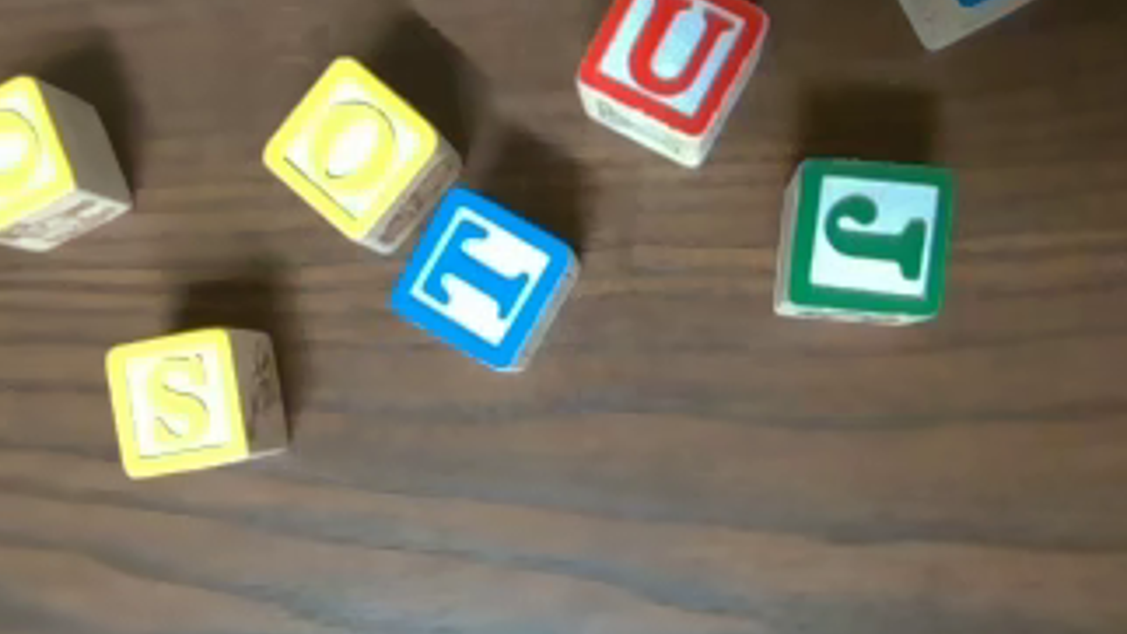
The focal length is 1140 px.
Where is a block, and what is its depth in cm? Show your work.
Position in the image: (365, 159)
Edge pixels: (319, 213), (408, 105)
Apparent span = sqrt((408 - 319)^2 + (213 - 105)^2) = 140 px
Physical span: about 3.0 cm
Depth = focal length * physical span / apparent span = 1140 * 3.0 / 140 = 24.4 cm
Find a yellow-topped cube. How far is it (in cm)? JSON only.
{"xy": [22, 145], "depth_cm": 25.9}
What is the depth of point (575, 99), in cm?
26.6
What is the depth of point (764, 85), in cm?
25.9
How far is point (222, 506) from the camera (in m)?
0.285
